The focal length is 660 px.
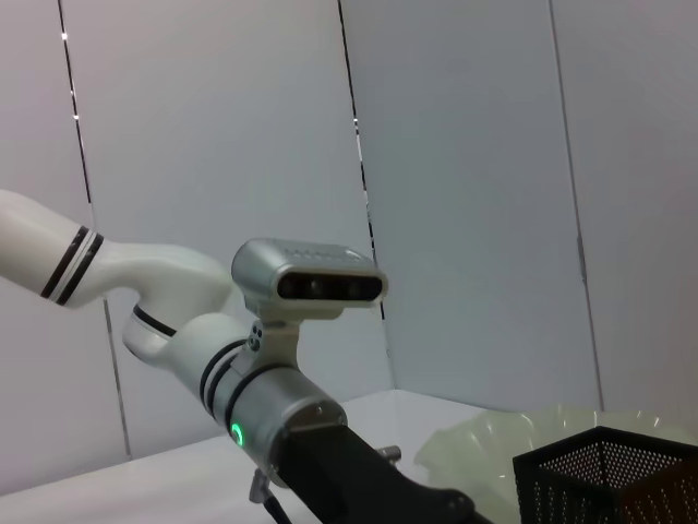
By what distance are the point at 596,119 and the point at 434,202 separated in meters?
0.280

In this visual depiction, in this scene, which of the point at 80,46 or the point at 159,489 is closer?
the point at 159,489

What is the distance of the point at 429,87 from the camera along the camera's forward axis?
0.885 m

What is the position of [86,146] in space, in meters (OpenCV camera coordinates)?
(-0.357, -0.154, 0.883)

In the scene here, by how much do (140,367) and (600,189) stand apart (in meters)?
0.628

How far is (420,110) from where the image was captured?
0.908 meters

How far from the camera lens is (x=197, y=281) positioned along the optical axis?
1.849 feet

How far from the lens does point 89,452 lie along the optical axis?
873 millimetres

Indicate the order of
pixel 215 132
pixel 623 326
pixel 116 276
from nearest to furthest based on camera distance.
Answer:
pixel 116 276
pixel 623 326
pixel 215 132

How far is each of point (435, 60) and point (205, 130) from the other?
0.339 meters

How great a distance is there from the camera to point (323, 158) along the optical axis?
1.026 m

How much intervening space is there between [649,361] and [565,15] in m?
0.360

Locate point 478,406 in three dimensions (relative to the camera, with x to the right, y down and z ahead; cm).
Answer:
(16.4, 19.3, 89.1)

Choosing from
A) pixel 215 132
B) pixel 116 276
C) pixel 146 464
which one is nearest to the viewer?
pixel 116 276

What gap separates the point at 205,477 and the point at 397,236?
0.441 meters

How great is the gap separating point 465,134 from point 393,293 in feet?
0.967

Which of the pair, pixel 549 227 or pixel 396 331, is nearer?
pixel 549 227

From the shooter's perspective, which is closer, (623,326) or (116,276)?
(116,276)

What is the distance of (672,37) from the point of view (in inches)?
23.27

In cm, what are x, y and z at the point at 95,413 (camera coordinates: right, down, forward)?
(-34.4, 19.7, 87.9)

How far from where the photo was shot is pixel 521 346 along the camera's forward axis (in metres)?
0.805

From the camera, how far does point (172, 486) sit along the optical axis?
2.422ft

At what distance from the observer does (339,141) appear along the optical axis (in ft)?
3.409
